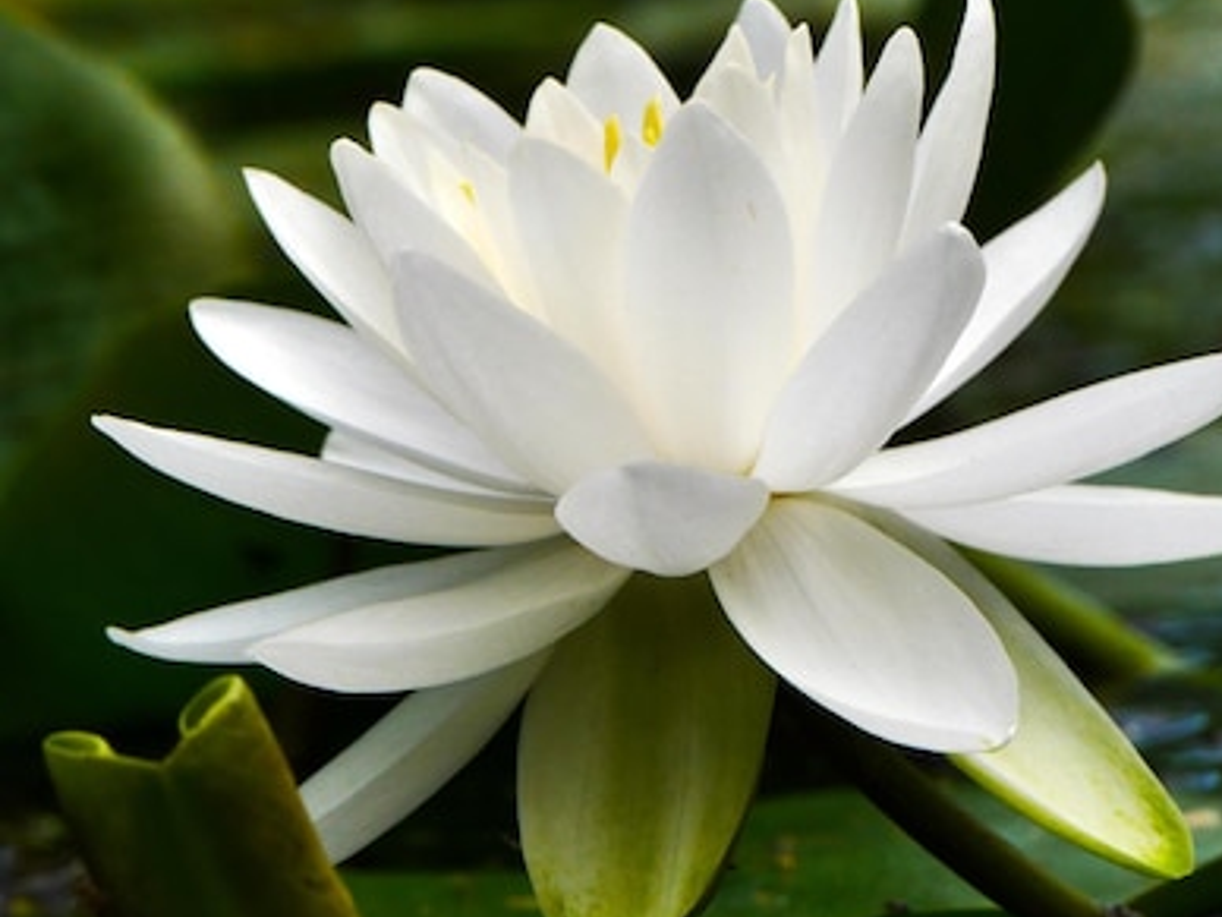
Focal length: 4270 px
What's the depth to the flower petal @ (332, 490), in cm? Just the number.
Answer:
44.3
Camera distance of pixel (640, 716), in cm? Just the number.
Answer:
43.7
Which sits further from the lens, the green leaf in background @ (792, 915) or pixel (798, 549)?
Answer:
green leaf in background @ (792, 915)
